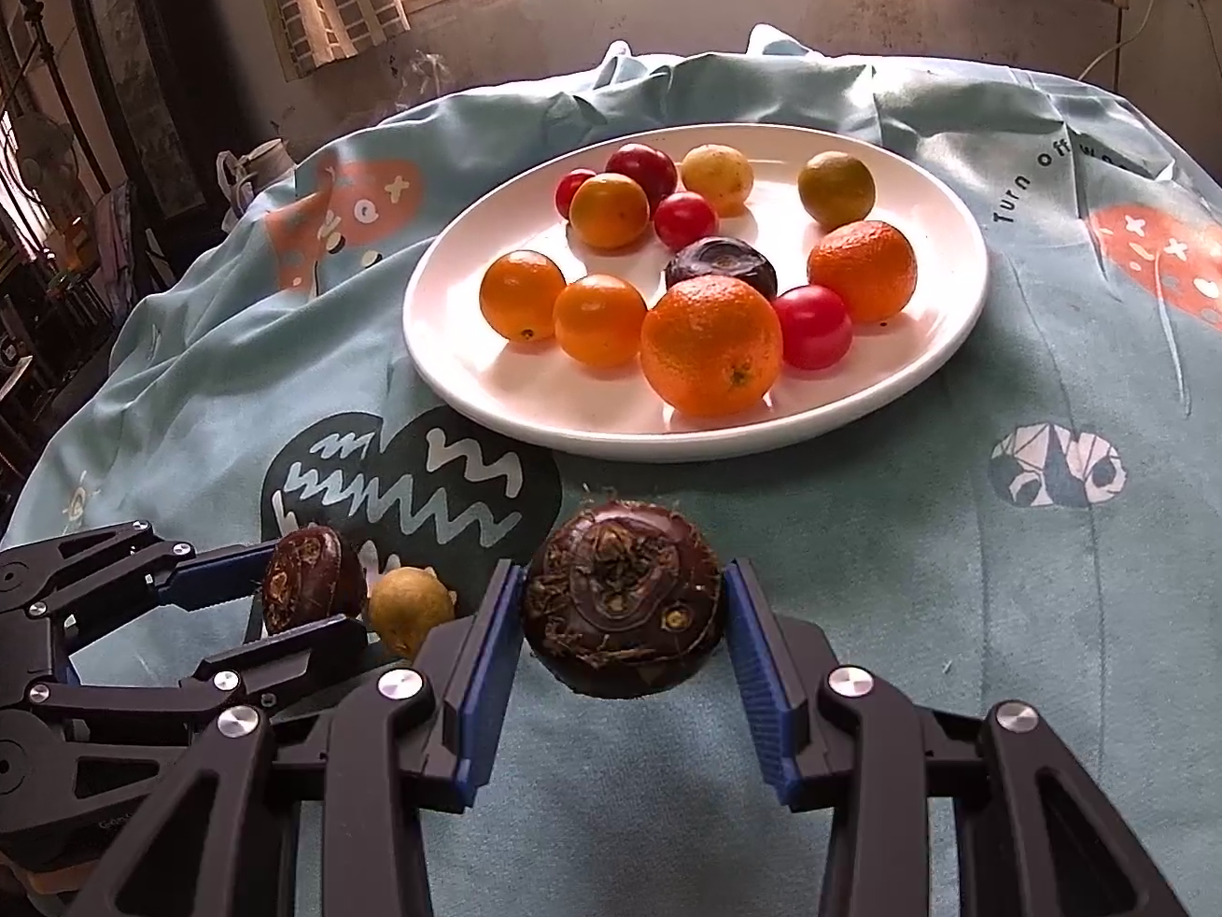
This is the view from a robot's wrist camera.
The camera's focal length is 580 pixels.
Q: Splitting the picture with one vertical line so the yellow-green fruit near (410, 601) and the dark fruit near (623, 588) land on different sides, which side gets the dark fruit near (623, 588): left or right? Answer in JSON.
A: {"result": "right"}
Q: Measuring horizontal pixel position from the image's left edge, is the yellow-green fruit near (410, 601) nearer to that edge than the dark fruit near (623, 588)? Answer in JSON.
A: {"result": "yes"}
